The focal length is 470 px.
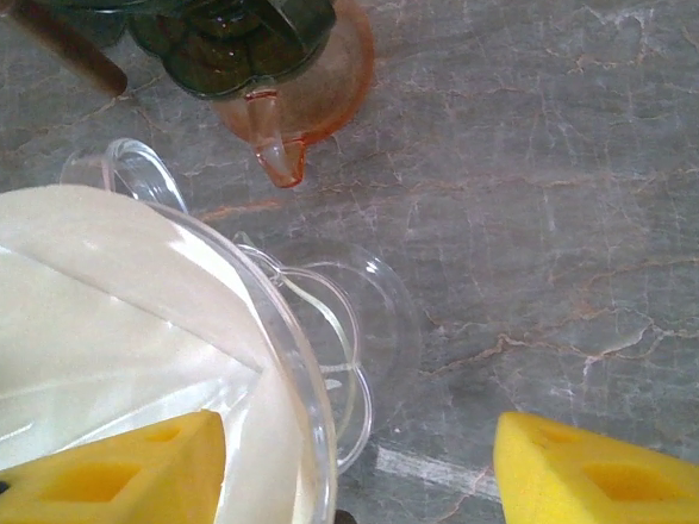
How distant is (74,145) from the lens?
1.030 feet

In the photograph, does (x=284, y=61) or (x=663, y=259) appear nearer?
(x=284, y=61)

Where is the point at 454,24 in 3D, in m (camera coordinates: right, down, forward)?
(0.061, -0.139, 0.269)

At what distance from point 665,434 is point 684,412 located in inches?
0.60

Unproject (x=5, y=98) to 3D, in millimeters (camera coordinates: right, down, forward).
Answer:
(-239, -114, 325)

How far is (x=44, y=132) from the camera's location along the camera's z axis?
31.8 cm

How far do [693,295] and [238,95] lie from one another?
0.826 ft

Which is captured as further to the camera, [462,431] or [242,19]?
[462,431]

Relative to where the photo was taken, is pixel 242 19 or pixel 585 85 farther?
pixel 585 85

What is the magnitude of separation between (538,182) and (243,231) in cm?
17.7

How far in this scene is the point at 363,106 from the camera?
27.8 centimetres

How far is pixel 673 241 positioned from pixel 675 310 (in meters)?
0.04

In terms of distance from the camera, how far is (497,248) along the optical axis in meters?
0.26

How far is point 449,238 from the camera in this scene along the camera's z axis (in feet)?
0.88

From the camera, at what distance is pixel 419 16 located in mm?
273

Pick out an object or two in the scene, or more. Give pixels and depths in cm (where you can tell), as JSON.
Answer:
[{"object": "dark dripper", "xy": [235, 37], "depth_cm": 19.5}, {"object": "coffee filter", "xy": [92, 299]}, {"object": "pink server", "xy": [317, 97], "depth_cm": 27.7}]

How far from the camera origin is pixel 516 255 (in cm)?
26.0

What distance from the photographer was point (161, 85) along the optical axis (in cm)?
30.3
